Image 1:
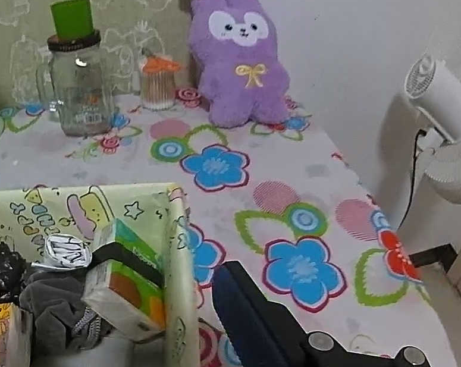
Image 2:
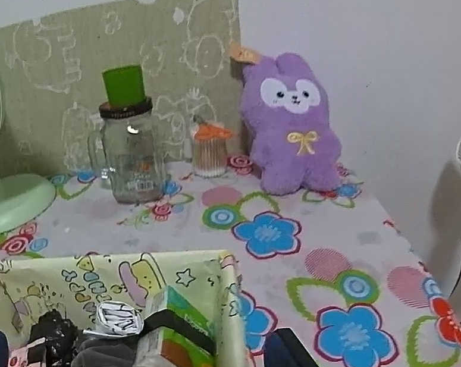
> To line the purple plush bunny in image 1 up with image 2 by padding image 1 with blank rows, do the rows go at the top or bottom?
top
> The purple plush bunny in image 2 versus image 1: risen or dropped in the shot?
dropped
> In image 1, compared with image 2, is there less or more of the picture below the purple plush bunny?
more
